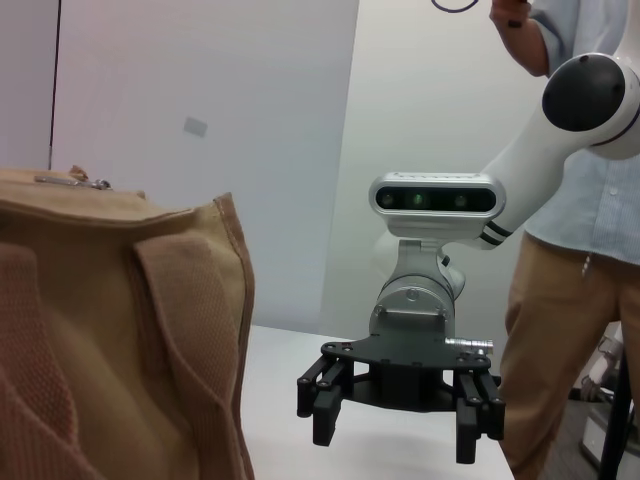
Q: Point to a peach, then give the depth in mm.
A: Not in this picture.
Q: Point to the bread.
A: No bread in view.
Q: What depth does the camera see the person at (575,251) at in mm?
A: 1016
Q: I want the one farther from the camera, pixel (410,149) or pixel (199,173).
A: pixel (410,149)
